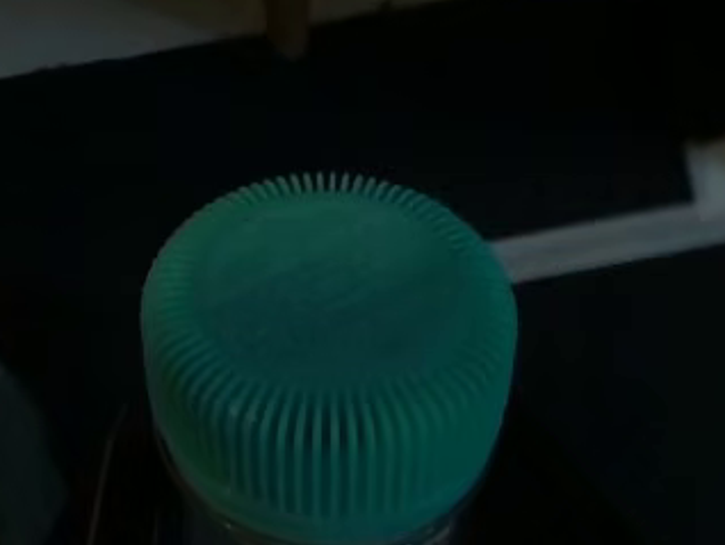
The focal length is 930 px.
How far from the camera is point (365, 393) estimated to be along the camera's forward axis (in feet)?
0.22

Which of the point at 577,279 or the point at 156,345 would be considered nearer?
the point at 156,345

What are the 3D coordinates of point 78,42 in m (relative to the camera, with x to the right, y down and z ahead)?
(-0.191, -0.155, 0.593)

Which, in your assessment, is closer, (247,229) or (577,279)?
(247,229)

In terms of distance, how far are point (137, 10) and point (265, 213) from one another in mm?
569

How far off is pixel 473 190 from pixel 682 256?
0.499 feet

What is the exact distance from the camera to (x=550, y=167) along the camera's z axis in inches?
25.54

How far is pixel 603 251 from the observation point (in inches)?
25.78

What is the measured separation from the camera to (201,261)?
0.244 feet

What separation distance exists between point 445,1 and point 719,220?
0.791ft

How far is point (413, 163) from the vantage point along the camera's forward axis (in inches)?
24.78

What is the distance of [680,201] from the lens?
0.67 meters

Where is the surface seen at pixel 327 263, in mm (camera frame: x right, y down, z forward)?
(-3, -1, 73)

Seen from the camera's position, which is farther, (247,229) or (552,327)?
(552,327)

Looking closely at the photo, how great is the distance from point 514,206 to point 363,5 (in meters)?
0.17

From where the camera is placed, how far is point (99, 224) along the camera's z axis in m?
0.59

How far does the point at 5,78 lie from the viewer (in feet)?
1.92

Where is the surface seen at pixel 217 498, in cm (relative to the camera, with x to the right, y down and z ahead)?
(-1.1, 1.7, 7.1)

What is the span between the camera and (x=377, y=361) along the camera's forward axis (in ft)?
0.22
